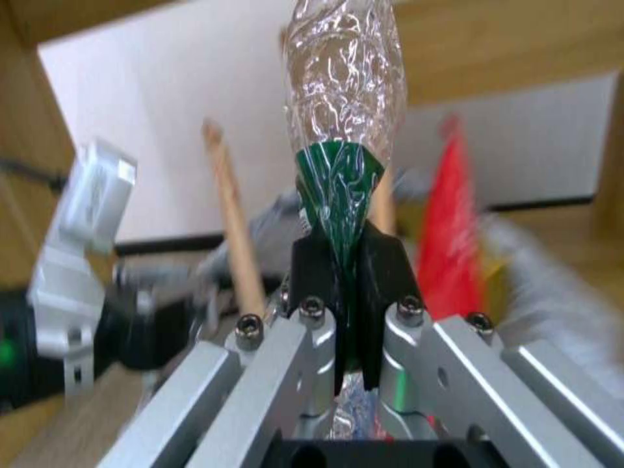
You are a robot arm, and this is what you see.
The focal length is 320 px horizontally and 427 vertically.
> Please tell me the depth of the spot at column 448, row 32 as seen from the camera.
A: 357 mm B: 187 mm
A
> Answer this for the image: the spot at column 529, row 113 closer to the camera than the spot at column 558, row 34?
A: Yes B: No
B
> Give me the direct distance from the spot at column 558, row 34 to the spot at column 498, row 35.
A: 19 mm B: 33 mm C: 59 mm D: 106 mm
C
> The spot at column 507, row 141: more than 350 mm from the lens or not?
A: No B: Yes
B
